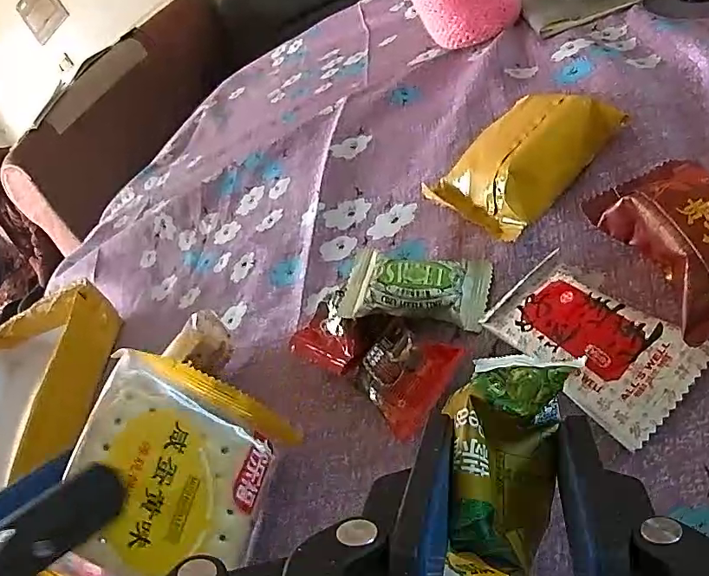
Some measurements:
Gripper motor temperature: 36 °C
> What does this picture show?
A gripper holds a green snack packet above a purple floral cloth, with several other wrapped snacks lying around it.
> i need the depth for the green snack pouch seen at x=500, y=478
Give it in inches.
4.0 inches
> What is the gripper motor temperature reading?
The gripper motor temperature is 36 °C.
